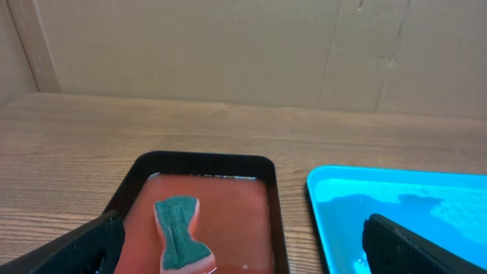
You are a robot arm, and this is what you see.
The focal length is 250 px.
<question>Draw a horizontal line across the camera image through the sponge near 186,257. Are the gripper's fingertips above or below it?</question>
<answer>above</answer>
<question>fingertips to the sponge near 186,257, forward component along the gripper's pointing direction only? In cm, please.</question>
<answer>8.4</answer>
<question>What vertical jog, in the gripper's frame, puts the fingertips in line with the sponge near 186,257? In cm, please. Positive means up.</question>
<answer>-12.7</answer>
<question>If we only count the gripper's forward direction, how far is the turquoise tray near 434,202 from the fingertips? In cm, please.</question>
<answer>19.8</answer>
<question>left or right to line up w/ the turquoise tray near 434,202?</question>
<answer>right</answer>
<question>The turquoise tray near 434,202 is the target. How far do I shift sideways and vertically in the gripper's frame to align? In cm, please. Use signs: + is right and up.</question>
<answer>(26.6, -16.0)</answer>
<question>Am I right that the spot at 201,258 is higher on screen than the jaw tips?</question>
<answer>no</answer>
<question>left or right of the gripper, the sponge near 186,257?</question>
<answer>left</answer>
